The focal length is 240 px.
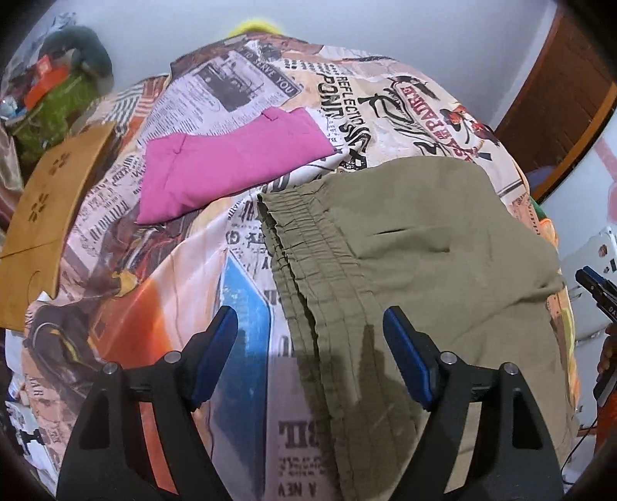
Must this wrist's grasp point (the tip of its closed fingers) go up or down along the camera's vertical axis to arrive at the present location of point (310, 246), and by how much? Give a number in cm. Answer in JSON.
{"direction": "up", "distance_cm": 3.7}

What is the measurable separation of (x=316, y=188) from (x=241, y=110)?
28.1cm

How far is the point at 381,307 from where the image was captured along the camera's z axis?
0.505ft

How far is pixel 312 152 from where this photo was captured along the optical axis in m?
0.25

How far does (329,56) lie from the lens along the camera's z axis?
44.0cm

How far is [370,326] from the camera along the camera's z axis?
14.4 centimetres

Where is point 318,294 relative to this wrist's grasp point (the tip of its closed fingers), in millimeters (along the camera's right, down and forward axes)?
(6, -4, 31)

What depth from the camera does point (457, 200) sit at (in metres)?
0.26

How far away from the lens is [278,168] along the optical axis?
0.24 m

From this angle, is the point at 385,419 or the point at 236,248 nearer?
the point at 385,419

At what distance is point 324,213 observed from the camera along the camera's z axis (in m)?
0.21

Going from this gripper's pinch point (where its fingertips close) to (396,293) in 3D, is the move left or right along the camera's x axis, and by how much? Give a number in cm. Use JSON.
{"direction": "right", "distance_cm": 6.4}

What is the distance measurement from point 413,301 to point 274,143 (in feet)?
0.77

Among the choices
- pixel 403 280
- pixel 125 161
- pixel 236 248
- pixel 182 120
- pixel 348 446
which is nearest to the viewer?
pixel 348 446

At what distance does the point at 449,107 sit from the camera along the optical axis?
14.89 inches

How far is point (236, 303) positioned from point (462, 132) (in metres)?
0.50

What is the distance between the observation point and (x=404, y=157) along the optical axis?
274 millimetres

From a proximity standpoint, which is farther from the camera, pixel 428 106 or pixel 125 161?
pixel 428 106

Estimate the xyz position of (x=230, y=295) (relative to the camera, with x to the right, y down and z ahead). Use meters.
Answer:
(-0.061, 0.036, 0.174)

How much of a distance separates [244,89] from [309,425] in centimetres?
51.9

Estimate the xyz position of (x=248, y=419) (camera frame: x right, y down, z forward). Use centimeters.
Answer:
(-3.9, 10.8, 11.8)

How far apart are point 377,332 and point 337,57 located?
61.4 cm

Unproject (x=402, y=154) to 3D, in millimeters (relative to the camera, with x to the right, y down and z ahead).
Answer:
(128, -130, 293)

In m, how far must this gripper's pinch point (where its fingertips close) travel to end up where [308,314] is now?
0.03

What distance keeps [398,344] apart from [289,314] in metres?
0.09

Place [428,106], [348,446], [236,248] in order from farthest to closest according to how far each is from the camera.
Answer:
1. [428,106]
2. [236,248]
3. [348,446]
